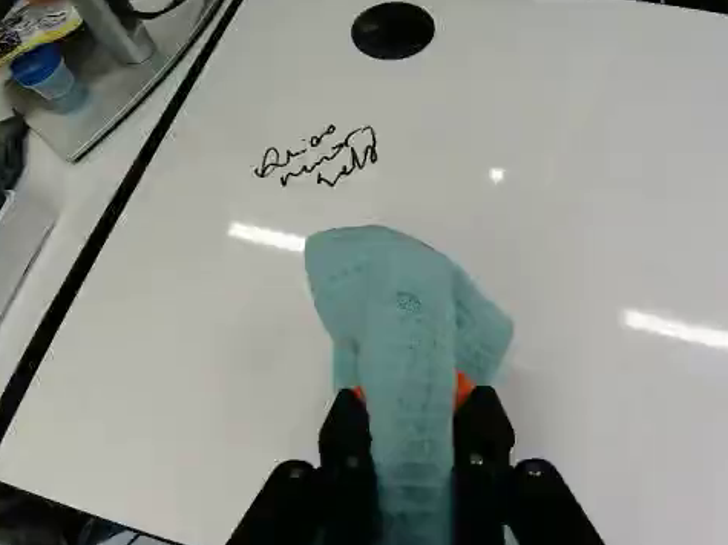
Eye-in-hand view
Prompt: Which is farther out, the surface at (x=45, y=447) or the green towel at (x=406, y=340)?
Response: The surface at (x=45, y=447)

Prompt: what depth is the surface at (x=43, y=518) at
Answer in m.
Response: 0.658 metres

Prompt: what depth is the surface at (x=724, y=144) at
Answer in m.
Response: 0.302 metres

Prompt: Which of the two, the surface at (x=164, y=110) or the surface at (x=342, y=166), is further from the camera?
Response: The surface at (x=164, y=110)

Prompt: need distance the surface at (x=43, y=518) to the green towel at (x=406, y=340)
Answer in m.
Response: 0.893 metres

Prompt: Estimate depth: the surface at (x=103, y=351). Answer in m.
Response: 0.308 metres

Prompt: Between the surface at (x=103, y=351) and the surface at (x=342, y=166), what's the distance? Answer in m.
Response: 0.250 metres

